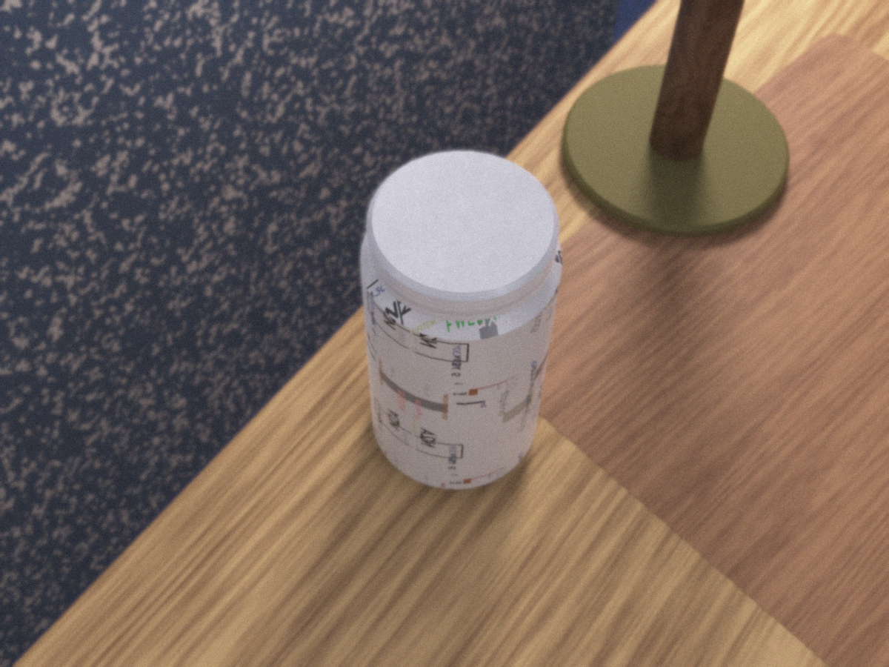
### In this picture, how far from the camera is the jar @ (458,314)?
Roughly 0.365 metres

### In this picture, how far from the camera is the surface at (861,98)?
Roughly 0.596 metres

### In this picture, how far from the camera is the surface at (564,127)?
Roughly 0.572 metres

